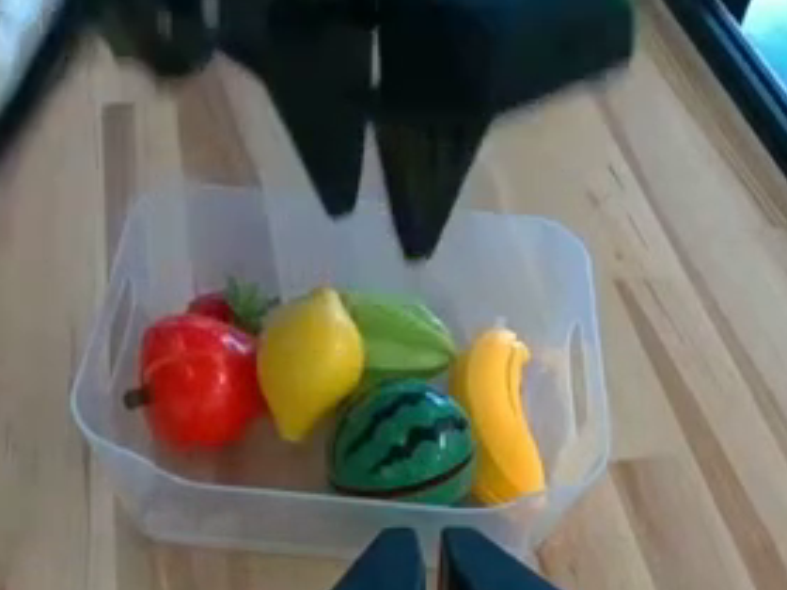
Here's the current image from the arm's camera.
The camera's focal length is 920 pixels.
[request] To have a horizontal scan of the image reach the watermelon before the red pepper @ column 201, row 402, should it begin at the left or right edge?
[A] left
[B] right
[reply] [B]
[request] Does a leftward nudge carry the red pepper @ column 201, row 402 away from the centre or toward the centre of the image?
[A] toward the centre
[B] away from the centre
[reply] [B]
